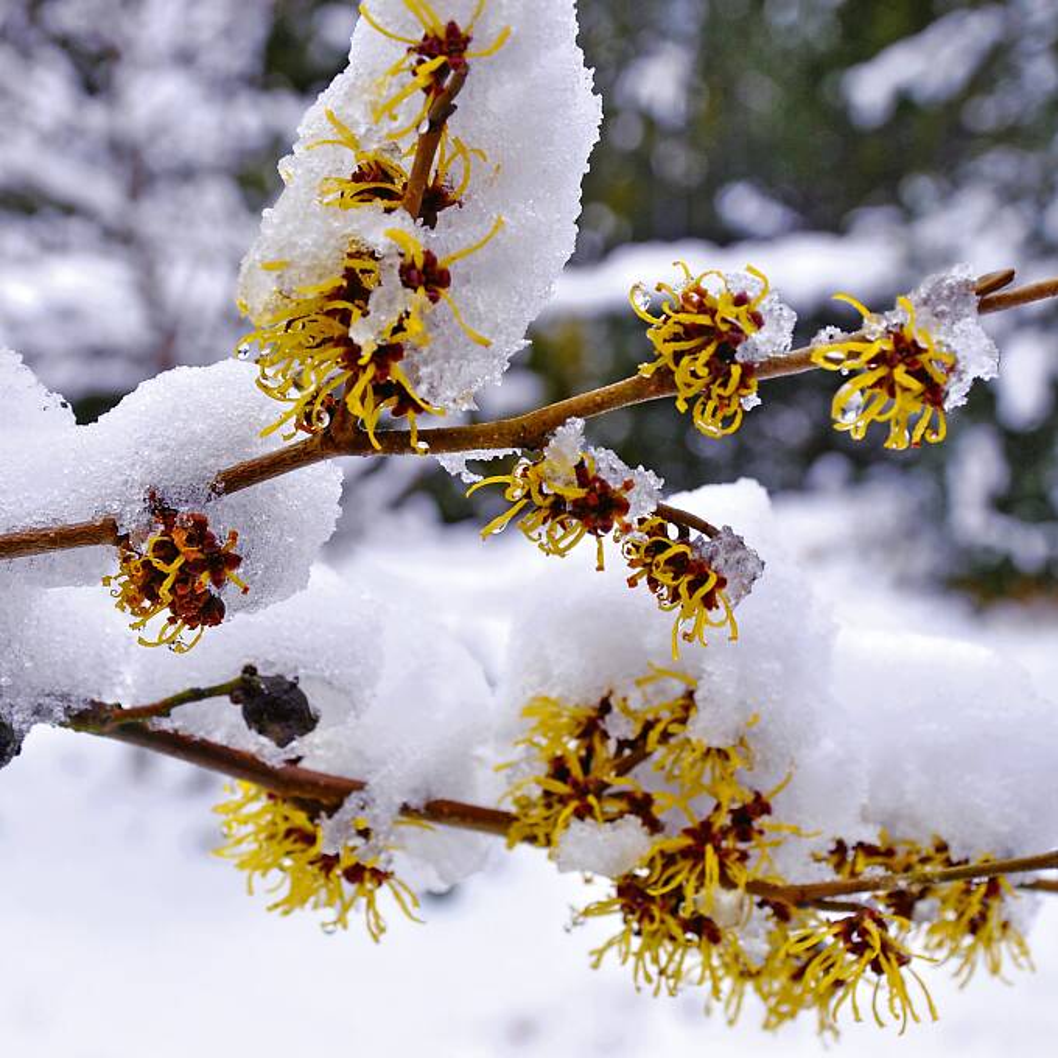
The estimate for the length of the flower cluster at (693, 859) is 0.08 m.
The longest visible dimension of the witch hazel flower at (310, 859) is 0.04 m.
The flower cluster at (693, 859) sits 0.25 m from the camera.
